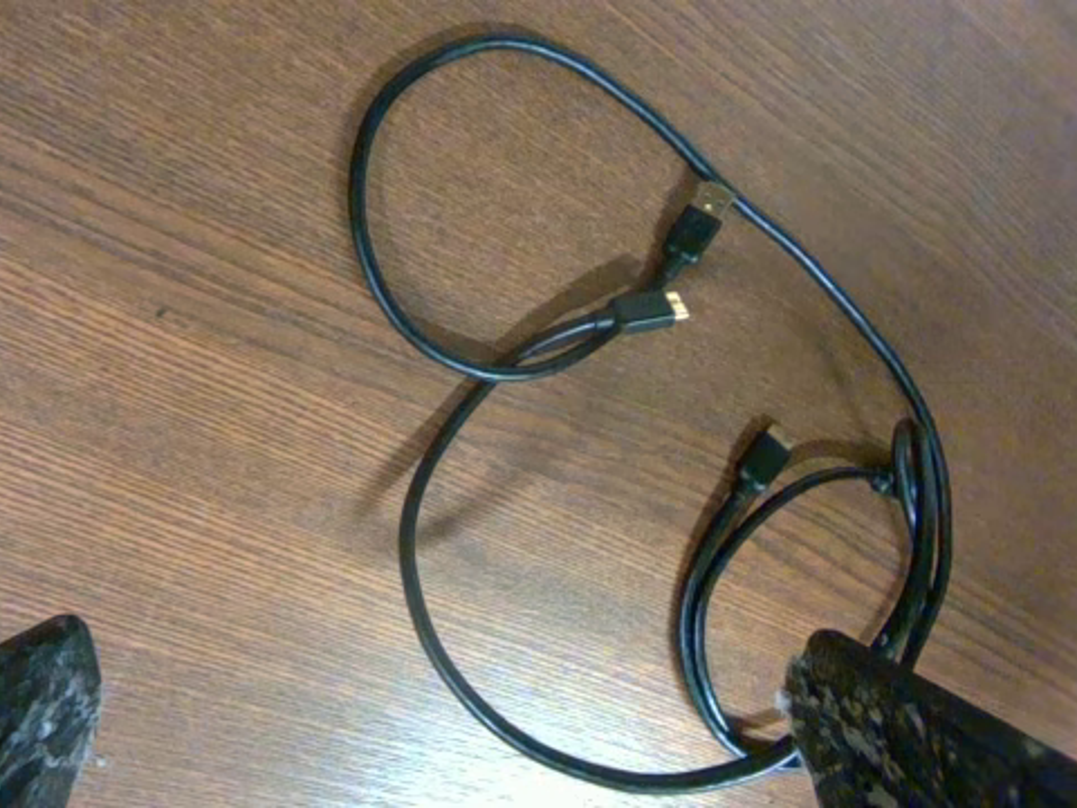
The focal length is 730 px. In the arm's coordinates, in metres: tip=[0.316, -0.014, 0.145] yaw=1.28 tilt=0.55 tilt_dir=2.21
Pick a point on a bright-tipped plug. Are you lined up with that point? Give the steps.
Bright-tipped plug: at (667, 301)
Where the gripper would land: (296, 493)
Offset right in the picture ≈ 0.140 m
Offset up in the picture ≈ 0.071 m
Picture right, in the arm's axes = (cos(yaw), sin(yaw)) = (cos(1.28), sin(1.28)) = (0.287, 0.958)
Picture up, in the arm's axes = (-sin(yaw), cos(yaw)) = (-0.958, 0.287)
Move = offset right · picture right + offset up · picture up = 0.140 · (0.287, 0.958) + 0.071 · (-0.958, 0.287) = (-0.028, 0.154) m
Goal = tip + move = (0.316, -0.014) + (-0.028, 0.154) = (0.288, 0.140) m
Length of the move = √((-0.028)² + 0.154²) = 0.157 m
Lined up (within 0.02 m)? 0.157 ≥ 0.02, so no
